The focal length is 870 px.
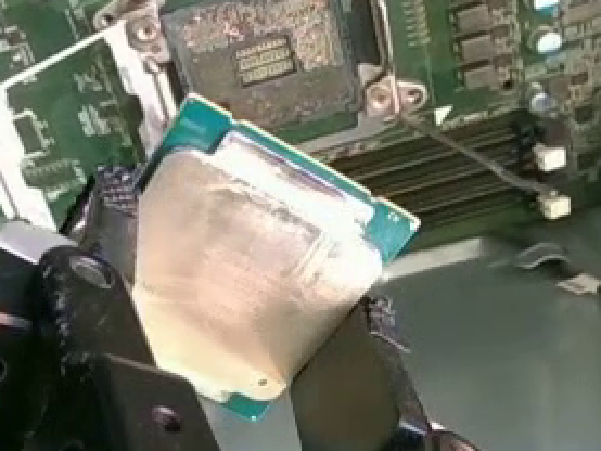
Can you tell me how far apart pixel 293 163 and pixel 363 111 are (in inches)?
7.02

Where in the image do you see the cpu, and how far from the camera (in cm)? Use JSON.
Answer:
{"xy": [250, 278], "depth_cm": 14.6}

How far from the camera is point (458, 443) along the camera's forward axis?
12.4cm

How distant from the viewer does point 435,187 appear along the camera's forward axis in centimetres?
33.4

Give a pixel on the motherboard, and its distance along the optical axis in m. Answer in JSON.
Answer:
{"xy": [452, 89], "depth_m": 0.319}

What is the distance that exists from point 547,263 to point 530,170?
35 mm

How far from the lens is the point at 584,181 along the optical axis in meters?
0.342

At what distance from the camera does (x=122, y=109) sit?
1.011 feet

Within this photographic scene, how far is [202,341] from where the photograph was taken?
5.96 inches

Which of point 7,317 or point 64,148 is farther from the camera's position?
point 64,148

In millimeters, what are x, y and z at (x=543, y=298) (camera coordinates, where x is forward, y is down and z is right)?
(315, 26, 84)

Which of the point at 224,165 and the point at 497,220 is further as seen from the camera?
the point at 497,220

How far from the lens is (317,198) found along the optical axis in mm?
142

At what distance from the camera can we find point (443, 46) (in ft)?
1.020

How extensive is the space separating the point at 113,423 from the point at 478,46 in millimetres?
251

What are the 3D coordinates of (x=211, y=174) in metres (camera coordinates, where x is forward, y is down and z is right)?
(0.137, -0.008, -0.014)

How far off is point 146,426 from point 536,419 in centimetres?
20.6

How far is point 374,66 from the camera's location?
0.309 m

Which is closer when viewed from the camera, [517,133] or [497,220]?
[517,133]
